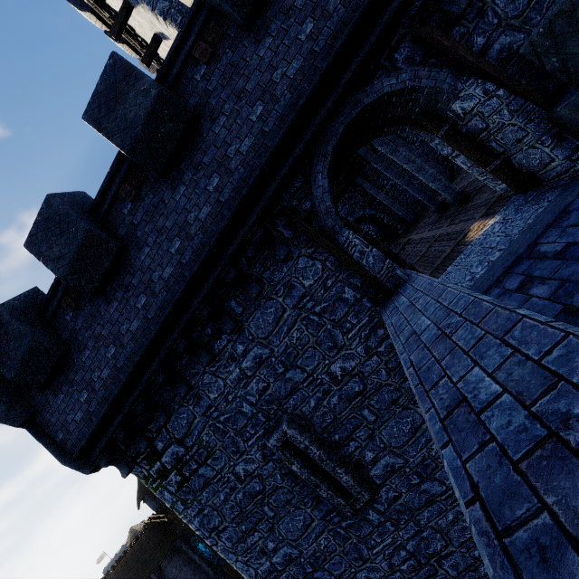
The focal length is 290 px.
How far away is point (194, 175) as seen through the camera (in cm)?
568

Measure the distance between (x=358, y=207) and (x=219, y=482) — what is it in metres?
20.4

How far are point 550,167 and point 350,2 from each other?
14.2ft

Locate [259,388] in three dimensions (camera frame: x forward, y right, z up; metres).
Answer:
(6.50, -0.68, -2.23)

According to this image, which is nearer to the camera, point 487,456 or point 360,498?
point 487,456

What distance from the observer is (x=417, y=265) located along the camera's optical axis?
1053 cm

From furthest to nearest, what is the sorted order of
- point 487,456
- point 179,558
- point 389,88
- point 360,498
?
1. point 179,558
2. point 360,498
3. point 389,88
4. point 487,456

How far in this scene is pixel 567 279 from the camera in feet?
10.9

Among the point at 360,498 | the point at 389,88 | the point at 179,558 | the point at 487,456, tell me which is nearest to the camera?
the point at 487,456

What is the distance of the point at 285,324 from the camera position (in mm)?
6172

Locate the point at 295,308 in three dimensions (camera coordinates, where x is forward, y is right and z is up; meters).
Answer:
(6.07, 0.12, -0.39)

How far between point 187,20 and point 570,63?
6140mm

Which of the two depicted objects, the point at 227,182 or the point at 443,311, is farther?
the point at 227,182

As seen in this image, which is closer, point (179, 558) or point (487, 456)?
point (487, 456)

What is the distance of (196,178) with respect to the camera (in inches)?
223

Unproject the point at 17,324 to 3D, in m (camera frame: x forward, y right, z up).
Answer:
(6.54, -6.14, -0.79)

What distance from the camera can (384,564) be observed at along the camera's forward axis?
6387 millimetres

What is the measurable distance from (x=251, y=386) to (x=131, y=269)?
369cm

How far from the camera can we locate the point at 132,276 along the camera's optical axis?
6.29m

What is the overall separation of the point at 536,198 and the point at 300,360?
5.52m

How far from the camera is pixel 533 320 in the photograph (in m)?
1.71

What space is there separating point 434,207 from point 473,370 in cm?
1359

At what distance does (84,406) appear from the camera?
7066 millimetres
